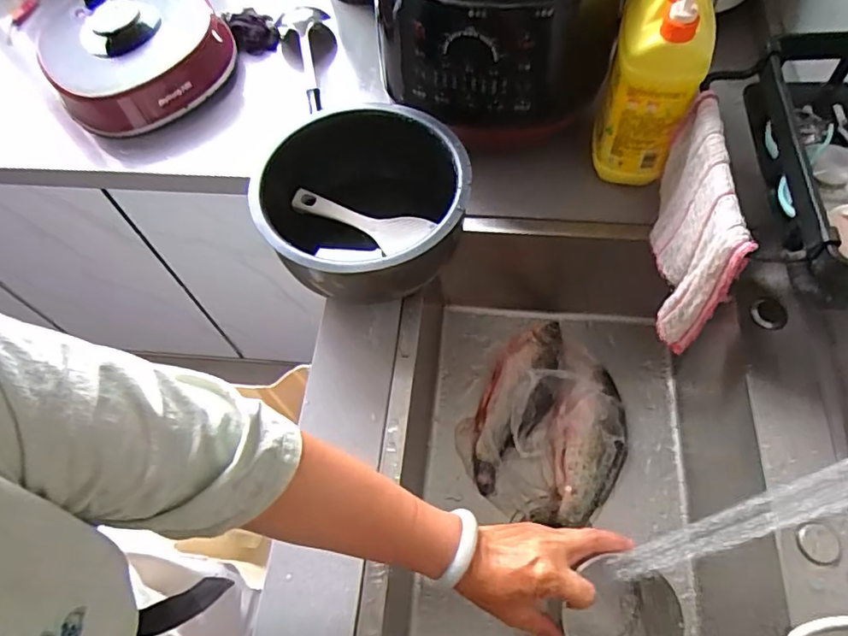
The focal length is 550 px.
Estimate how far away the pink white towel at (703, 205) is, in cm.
59.1
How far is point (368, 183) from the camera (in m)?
0.570
